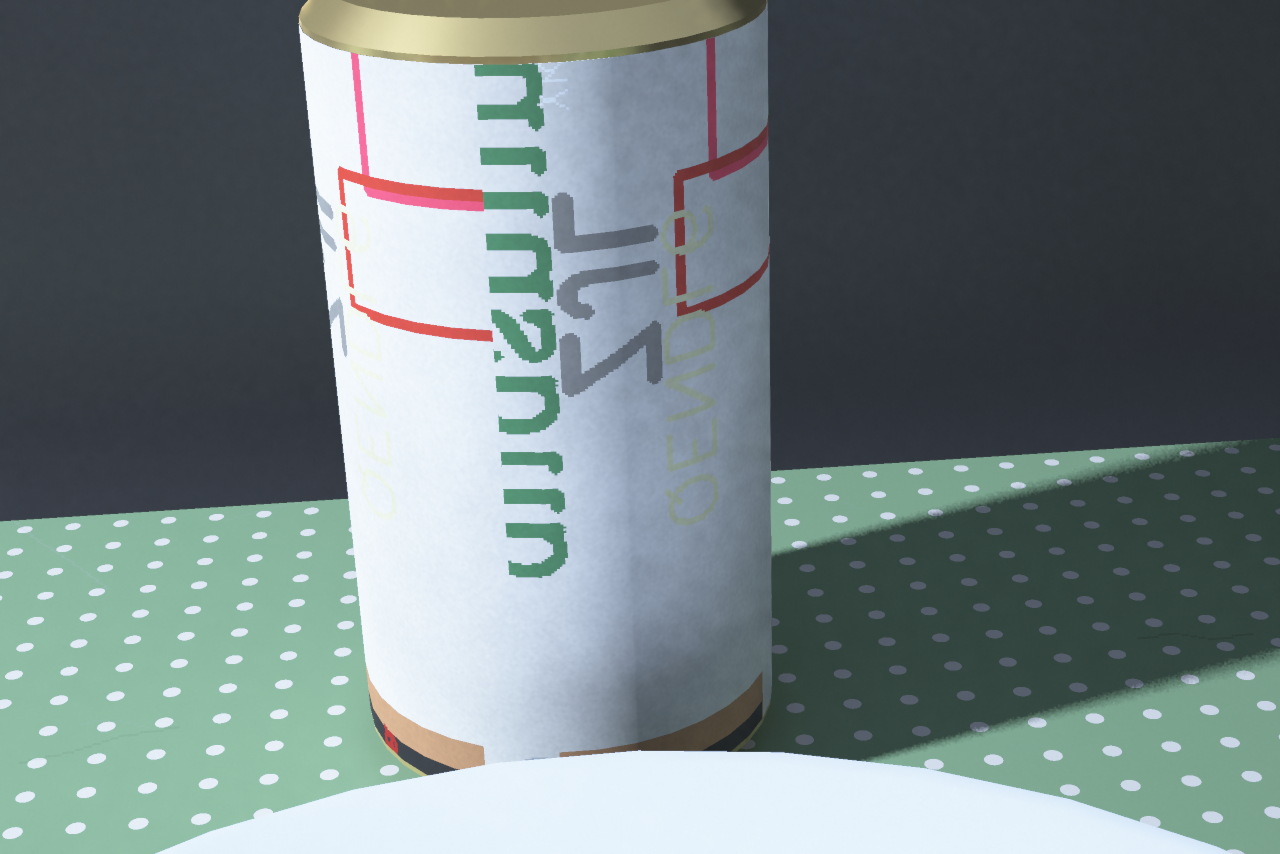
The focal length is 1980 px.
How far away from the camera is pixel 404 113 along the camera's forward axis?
257 millimetres

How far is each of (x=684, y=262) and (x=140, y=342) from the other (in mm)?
200

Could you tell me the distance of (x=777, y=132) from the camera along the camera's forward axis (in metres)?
0.424

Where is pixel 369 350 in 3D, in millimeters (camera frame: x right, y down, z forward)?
(-38, -11, 278)

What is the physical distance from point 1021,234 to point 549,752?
198 millimetres

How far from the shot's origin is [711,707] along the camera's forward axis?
0.300 meters

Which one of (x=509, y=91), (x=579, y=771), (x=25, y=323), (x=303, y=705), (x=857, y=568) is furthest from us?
(x=25, y=323)

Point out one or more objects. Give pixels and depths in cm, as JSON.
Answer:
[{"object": "can", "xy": [551, 367], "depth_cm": 26.8}]

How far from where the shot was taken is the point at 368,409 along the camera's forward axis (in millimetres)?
283

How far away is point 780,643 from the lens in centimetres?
34.6

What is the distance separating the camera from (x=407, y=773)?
0.313 metres

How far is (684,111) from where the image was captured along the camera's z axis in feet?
0.854

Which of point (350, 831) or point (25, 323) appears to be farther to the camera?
point (25, 323)

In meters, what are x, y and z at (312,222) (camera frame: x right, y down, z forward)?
(-0.070, -0.044, 0.424)

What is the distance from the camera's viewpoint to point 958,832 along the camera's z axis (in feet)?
0.856

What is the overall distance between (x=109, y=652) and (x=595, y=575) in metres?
0.114

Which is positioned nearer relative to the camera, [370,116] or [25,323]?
[370,116]

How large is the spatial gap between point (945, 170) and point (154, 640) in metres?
0.196
